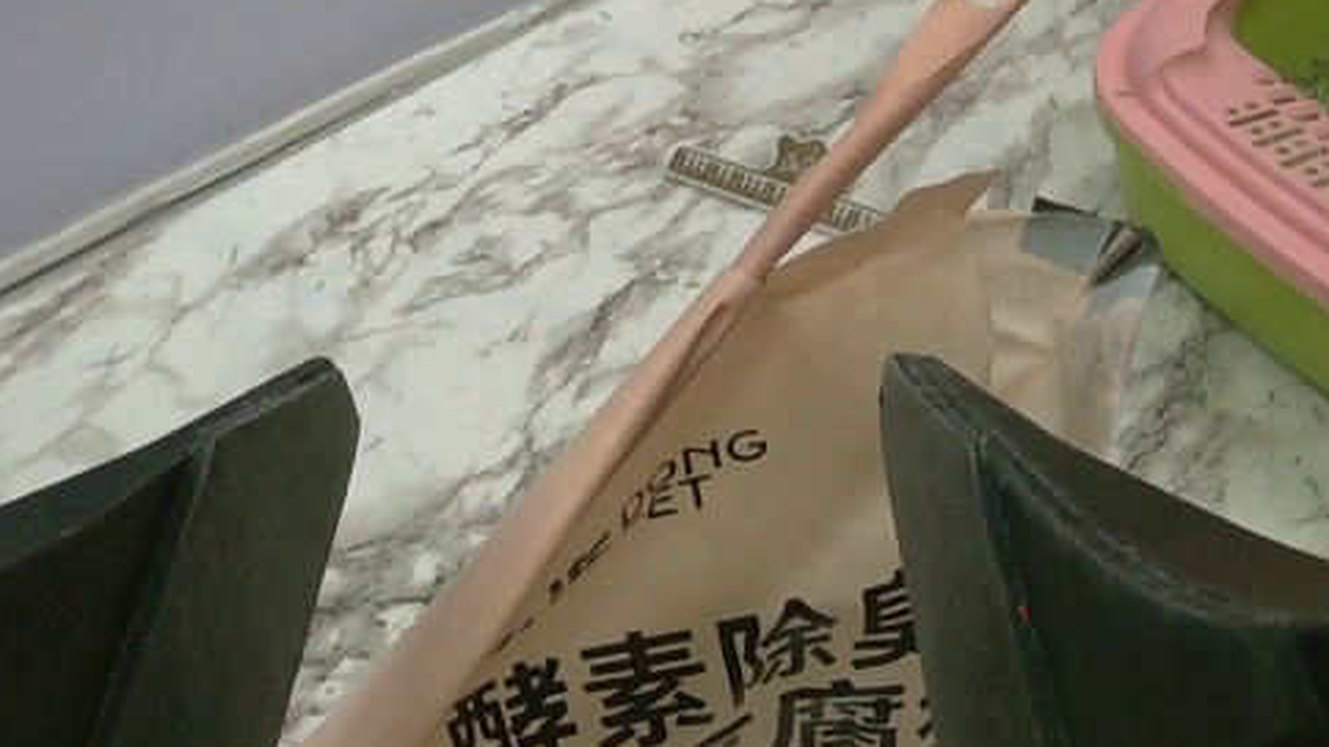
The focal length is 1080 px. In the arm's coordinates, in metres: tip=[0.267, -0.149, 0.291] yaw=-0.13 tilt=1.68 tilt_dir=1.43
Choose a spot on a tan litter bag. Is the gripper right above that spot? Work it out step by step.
Tan litter bag: pixel (660, 693)
Spot straight below the gripper: (688, 622)
Error right in the image ≈ -0.008 m
Error up in the image ≈ -0.007 m
Image right, in the arm's axes = (cos(yaw), sin(yaw)) = (cos(-0.13), sin(-0.13)) = (0.992, -0.130)
Image up, in the arm's axes = (-sin(yaw), cos(yaw)) = (0.130, 0.992)
Move = error right × image right + error up × image up = -0.008 × (0.992, -0.130) + (-0.007) × (0.130, 0.992) = (-0.009, -0.006) m
Goal = tip + move = (0.267, -0.149) + (-0.009, -0.006) = (0.258, -0.155) m
Distance to move = √((-0.009)² + (-0.006)²) = 0.011 m
Lined up (within 0.02 m)? 0.011 < 0.02, so yes
